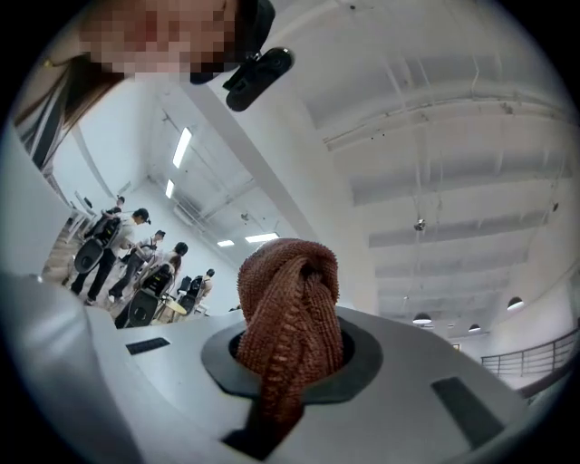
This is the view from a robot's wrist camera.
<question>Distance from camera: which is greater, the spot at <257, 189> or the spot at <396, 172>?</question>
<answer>spot at <257, 189></answer>
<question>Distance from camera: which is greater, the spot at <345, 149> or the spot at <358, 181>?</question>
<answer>spot at <358, 181></answer>
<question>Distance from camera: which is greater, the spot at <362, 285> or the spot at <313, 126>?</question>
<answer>spot at <362, 285></answer>
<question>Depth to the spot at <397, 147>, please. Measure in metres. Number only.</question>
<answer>1.61</answer>
